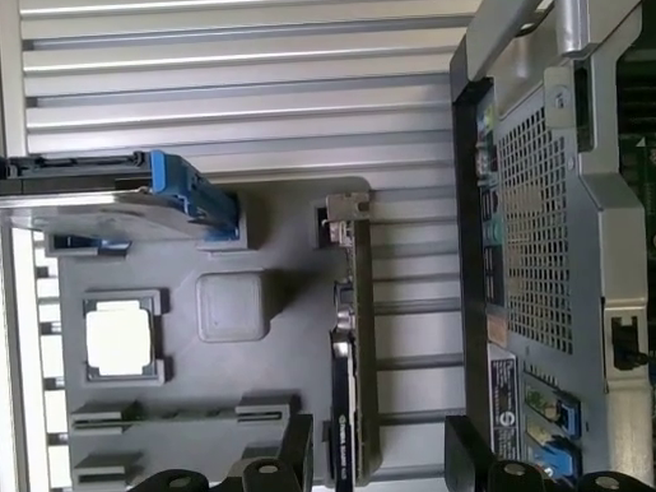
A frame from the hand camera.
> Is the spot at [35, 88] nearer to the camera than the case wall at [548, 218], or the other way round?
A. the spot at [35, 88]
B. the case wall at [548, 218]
B
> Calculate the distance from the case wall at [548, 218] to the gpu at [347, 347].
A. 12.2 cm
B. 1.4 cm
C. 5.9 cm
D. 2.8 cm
A
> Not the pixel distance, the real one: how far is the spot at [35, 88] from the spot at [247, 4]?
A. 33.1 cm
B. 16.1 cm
B
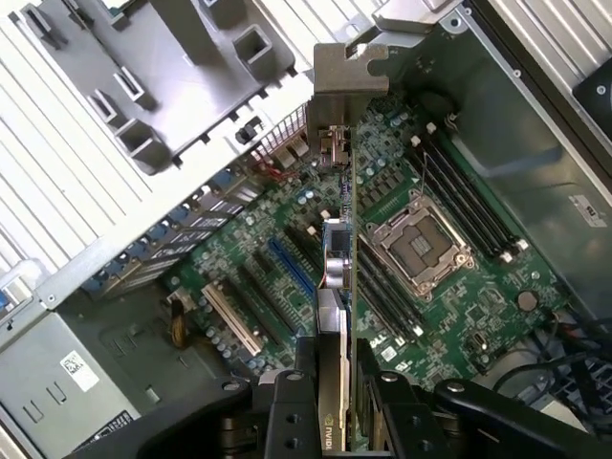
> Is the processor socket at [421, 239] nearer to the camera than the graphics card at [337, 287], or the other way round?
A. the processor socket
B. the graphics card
B
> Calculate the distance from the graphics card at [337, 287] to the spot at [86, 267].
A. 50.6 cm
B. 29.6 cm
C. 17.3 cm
C
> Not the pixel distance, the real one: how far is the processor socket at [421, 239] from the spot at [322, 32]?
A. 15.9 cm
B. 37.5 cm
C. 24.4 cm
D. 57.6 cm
C
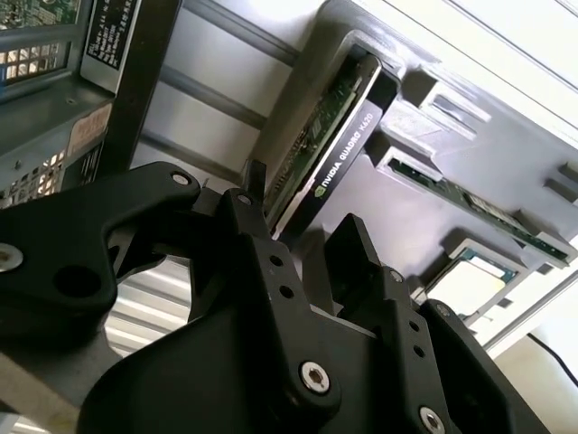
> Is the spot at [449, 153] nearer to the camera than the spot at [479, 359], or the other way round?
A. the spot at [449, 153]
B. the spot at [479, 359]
B
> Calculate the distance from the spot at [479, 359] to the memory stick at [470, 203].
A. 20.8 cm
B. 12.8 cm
B
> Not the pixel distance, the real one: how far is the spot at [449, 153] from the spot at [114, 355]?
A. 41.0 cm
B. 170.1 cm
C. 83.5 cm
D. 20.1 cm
D
